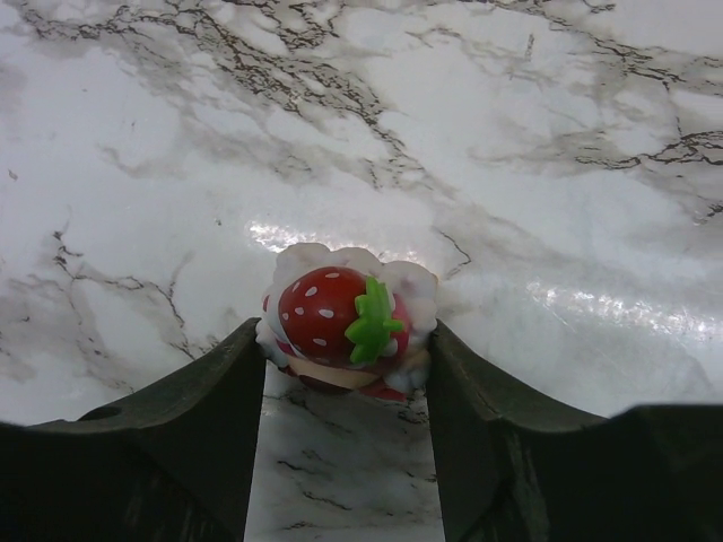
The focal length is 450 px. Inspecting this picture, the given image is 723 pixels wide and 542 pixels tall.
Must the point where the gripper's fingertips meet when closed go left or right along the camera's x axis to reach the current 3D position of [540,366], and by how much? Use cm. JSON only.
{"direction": "right", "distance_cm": 6.6}

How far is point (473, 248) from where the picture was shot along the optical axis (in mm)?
155

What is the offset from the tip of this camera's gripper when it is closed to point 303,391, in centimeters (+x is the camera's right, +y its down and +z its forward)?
(-1.6, 2.2, 0.9)

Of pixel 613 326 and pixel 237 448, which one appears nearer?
pixel 237 448

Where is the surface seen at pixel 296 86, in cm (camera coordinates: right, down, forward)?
(-2.6, -7.1, 16.7)

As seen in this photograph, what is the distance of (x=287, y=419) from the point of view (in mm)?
158

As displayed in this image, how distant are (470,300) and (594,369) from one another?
0.153ft

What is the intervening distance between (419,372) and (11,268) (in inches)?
6.55

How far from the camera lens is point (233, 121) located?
0.169m

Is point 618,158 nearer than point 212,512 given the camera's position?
No

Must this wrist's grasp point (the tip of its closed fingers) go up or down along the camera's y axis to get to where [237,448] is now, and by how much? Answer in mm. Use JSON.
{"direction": "down", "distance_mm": 24}

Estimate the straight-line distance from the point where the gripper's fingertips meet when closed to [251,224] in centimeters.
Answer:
5.5

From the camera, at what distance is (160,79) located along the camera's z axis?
0.174m

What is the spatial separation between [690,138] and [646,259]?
0.145ft

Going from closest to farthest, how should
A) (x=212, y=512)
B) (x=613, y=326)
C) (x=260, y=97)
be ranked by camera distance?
(x=212, y=512), (x=613, y=326), (x=260, y=97)

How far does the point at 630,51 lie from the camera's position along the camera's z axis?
0.154 m

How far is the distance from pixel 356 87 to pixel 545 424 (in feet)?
0.454

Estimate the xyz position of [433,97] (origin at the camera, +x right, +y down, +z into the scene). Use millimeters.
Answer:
(25, -64, 161)

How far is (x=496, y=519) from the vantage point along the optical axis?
0.233 ft

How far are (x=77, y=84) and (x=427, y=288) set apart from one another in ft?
0.537

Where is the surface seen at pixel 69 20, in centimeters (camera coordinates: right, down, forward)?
(-12.2, -10.4, 18.1)

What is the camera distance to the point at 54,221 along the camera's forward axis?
0.174m

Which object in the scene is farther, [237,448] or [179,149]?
[179,149]

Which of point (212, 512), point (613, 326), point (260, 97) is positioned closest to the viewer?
point (212, 512)

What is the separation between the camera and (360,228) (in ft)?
0.525

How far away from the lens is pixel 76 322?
0.558ft

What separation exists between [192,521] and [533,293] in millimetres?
121
